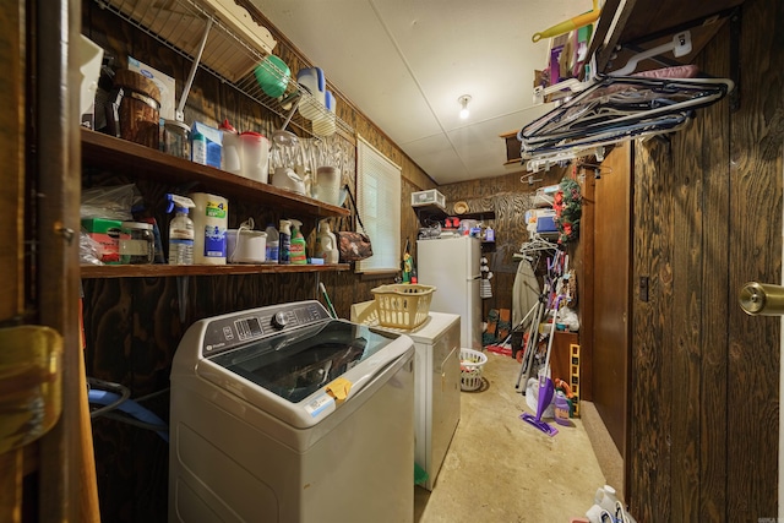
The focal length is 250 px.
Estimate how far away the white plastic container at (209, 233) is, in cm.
92.7
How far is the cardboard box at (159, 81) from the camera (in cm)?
93.7
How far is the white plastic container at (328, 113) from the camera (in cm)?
153.9
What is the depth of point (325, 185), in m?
1.491
